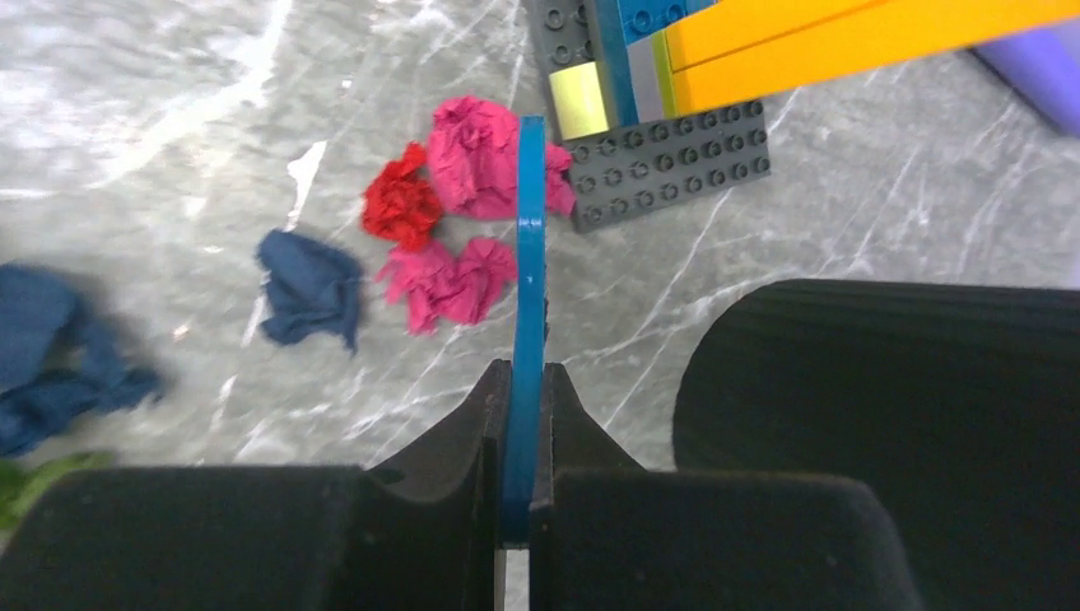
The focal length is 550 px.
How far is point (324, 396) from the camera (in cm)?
26.6
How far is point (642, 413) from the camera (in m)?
0.338
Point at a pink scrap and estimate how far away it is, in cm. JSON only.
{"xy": [451, 289], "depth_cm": 26.3}
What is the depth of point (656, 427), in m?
0.343
